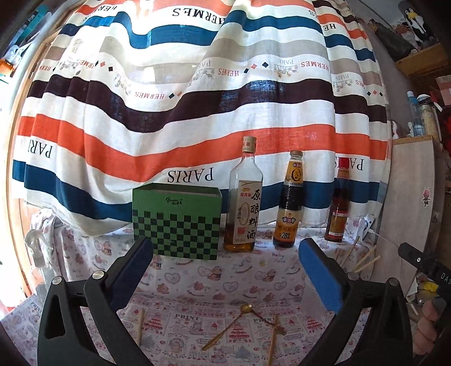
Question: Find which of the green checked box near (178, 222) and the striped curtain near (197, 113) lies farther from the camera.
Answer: The striped curtain

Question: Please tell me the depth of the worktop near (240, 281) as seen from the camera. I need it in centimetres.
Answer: 35.9 centimetres

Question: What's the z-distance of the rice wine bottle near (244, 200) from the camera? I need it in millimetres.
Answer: 359 millimetres

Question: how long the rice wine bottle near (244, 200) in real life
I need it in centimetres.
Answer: 25.9 centimetres

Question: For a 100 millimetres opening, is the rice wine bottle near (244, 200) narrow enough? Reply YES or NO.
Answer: YES

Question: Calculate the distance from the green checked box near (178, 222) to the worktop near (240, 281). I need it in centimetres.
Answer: 20.1 centimetres

